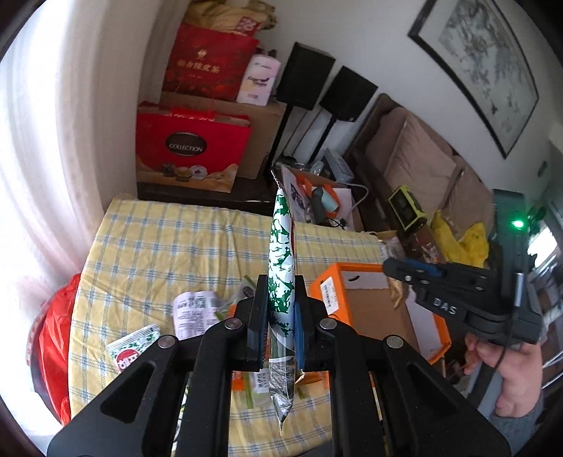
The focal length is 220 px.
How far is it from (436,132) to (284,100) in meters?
0.931

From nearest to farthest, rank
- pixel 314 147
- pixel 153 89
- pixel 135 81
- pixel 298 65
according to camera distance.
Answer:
pixel 135 81 → pixel 153 89 → pixel 298 65 → pixel 314 147

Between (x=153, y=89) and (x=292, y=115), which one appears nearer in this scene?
(x=153, y=89)

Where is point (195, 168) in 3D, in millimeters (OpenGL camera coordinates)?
(-243, 169, -581)

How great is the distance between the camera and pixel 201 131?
495 millimetres

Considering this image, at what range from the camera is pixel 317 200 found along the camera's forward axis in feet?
2.563

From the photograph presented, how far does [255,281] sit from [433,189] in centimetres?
111.2

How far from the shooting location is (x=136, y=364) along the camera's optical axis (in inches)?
1.85

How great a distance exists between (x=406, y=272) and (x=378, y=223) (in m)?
0.620

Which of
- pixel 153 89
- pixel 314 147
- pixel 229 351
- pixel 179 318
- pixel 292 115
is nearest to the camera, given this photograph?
pixel 229 351

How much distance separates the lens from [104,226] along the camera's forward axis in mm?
268

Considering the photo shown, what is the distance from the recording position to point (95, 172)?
247 millimetres

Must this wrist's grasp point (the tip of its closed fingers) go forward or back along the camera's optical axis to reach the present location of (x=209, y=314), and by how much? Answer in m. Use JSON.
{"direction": "forward", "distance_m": 0.102}

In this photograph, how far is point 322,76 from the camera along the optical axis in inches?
23.47

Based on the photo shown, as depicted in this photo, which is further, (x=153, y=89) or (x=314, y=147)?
(x=314, y=147)

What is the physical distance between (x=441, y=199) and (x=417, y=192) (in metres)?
0.304

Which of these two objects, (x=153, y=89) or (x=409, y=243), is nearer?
(x=153, y=89)

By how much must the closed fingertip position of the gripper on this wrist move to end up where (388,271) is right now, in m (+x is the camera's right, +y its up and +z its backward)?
(0.115, -0.013, -0.074)

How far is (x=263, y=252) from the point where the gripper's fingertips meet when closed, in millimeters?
228

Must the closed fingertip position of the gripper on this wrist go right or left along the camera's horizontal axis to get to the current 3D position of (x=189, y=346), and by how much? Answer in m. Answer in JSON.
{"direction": "left", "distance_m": 0.032}

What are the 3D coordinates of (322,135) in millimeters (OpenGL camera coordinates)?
(205, 436, -961)

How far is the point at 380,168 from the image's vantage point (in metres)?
0.952

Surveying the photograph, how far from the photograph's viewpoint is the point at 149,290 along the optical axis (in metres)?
0.243

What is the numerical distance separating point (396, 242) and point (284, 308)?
7.23 inches

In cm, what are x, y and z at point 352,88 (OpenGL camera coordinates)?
(29.2, 55.5, -71.1)

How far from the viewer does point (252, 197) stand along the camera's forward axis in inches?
28.25

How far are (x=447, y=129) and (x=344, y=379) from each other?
5.320 feet
